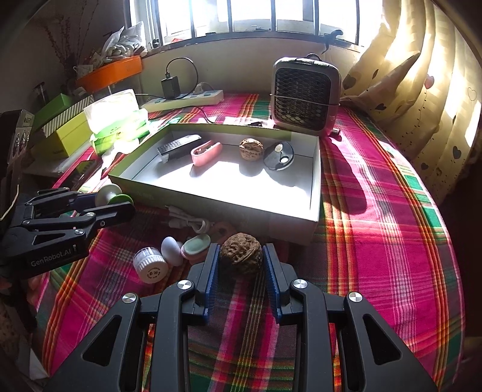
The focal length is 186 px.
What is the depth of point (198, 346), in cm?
10.2
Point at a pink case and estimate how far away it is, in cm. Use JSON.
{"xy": [195, 249], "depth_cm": 13.8}
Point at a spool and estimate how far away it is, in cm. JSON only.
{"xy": [113, 195], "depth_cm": 15.2}
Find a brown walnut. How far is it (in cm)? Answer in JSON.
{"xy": [241, 254], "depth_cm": 10.5}
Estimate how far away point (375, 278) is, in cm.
12.3
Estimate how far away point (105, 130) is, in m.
0.306
